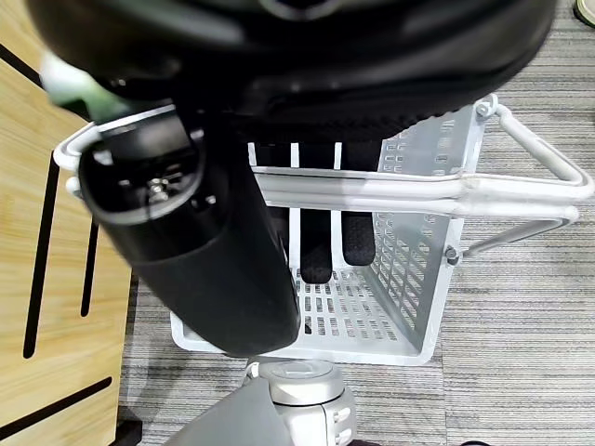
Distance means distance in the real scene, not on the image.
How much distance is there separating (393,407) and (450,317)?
223mm

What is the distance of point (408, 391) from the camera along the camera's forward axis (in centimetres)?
58.7

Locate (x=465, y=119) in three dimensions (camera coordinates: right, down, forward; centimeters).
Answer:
(13.2, -8.7, 21.8)

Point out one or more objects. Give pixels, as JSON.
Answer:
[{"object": "grey wire basket", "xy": [409, 269]}]

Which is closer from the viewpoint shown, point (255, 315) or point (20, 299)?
point (255, 315)

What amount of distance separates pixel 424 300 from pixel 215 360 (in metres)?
0.529

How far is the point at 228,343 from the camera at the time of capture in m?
0.086

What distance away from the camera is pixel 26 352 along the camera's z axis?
1.149ft

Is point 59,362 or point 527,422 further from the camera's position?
point 527,422

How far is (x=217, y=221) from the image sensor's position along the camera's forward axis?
55 mm

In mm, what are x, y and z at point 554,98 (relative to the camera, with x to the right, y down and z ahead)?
(616, -317, 660)

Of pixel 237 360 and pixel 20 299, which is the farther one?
pixel 237 360

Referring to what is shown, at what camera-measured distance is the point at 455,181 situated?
0.106 metres

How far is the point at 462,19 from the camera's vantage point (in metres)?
0.041

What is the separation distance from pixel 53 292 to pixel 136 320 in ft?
1.000

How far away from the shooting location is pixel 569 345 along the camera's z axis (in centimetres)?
56.8

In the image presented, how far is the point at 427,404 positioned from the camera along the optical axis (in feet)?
1.897

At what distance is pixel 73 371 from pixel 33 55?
1.466 feet
